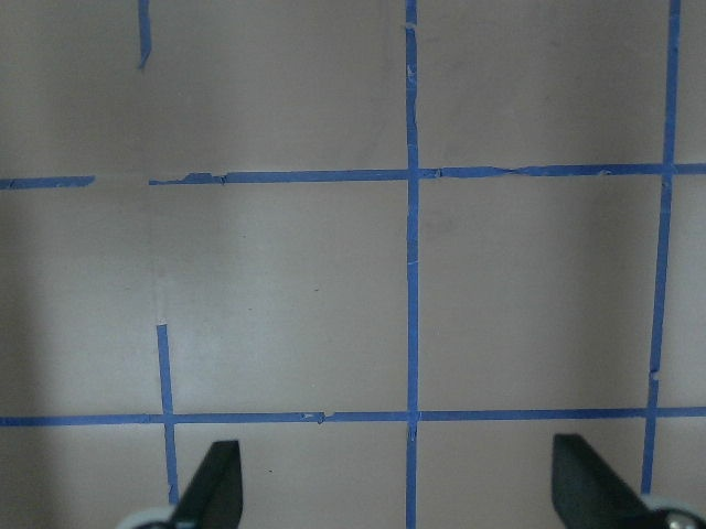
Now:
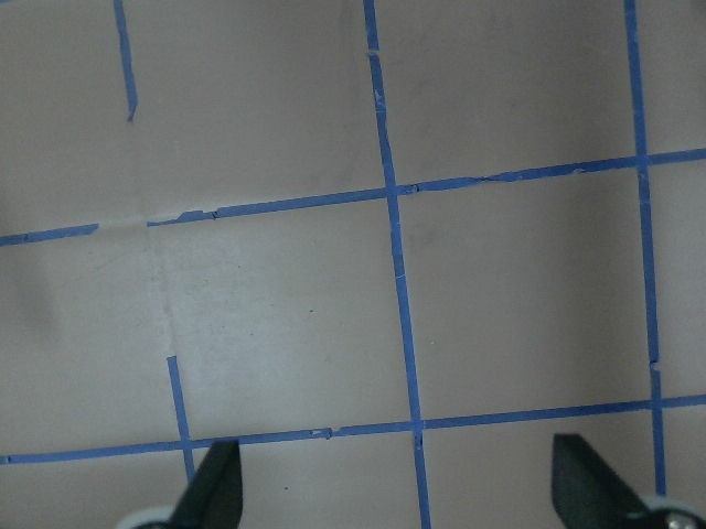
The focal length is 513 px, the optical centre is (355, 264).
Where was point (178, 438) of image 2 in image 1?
[160, 411]
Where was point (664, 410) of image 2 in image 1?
[658, 419]
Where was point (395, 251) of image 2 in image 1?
[410, 237]
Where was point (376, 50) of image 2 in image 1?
[414, 23]
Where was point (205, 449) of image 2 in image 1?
[189, 424]
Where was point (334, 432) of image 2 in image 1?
[327, 417]
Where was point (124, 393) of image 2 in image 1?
[106, 360]
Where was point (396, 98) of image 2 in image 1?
[428, 77]
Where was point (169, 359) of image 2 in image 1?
[159, 328]
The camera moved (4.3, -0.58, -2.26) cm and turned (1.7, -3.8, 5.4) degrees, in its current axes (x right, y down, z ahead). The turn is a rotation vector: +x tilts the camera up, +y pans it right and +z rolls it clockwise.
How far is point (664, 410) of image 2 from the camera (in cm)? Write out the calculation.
Match in image 1: (658, 419)
Lens distortion: small
Without the rotation = (658, 419) rotated by (-1.7, 3.8, -5.4) degrees = (724, 410)
Shift in x = 724 − 664 = 60 px
Pixels from centre = 724 − 355 = 369 px
Depth = (focal length × move right − pixels from centre × move ahead) / shift = (513 × 4.3 − 369 × (-2.26)) / 60 = (2205.9 − (-833.94)) / 60 = 3039.84 / 60 = 50.7 cm
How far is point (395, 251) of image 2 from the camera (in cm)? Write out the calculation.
Match in image 1: (410, 237)
Lens distortion: small
Without the rotation = (410, 237) rotated by (-1.7, 3.8, -5.4) degrees = (442, 245)
Shift in x = 442 − 395 = 47 px
Pixels from centre = 442 − 355 = 87 px
Depth = (focal length × move right − pixels from centre × move ahead) / shift = (513 × 4.3 − 87 × (-2.26)) / 47 = (2205.9 − (-196.62)) / 47 = 2402.52 / 47 = 51.1 cm
